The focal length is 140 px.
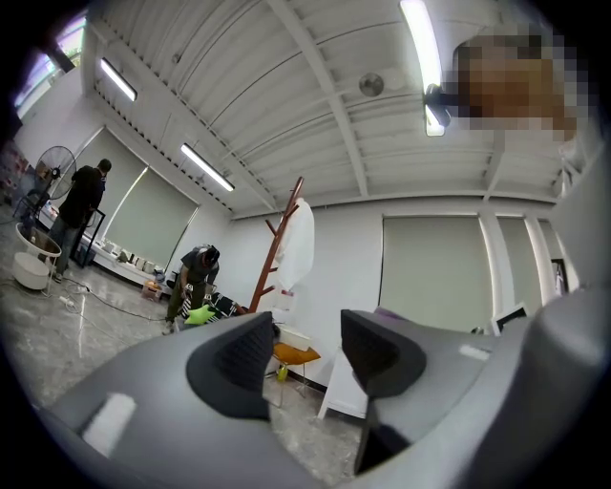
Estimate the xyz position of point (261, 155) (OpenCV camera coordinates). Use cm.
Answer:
(-74.8, -137.5, 200.1)

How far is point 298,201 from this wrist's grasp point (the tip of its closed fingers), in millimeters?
712

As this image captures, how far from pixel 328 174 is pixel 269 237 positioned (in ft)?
5.455

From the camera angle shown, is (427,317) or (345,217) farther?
(345,217)

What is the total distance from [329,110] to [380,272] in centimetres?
199.4

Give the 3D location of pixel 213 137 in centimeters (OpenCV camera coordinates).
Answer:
(-150.5, -166.9, 172.1)

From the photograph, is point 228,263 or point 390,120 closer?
point 390,120

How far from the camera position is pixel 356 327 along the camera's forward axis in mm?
77

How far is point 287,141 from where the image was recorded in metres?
1.718

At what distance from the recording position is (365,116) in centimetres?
119.7

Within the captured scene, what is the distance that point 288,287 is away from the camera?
584 millimetres

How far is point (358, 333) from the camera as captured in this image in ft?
0.244

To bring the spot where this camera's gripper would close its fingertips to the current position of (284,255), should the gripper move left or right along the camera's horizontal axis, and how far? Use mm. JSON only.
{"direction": "left", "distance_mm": 116}

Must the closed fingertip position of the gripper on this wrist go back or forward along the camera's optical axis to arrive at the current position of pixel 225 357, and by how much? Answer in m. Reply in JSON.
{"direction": "back", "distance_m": 0.064}

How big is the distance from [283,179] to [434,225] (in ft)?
8.299

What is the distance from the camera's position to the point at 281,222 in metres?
0.709

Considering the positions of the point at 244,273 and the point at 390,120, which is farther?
the point at 244,273

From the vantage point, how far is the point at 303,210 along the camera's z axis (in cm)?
74.6

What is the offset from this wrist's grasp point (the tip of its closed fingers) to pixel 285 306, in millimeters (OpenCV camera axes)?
(-317, 813, 1737)

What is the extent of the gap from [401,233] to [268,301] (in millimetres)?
2273

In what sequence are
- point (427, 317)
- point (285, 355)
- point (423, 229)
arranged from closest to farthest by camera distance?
point (285, 355), point (427, 317), point (423, 229)

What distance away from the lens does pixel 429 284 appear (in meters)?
1.420

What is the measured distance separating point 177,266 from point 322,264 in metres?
3.525

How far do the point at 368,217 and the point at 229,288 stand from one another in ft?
9.891

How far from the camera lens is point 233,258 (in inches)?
124.69

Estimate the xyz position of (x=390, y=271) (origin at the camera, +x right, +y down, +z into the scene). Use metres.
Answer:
(1.067, 0.381, 1.701)

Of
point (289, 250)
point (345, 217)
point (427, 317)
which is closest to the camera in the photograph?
point (289, 250)
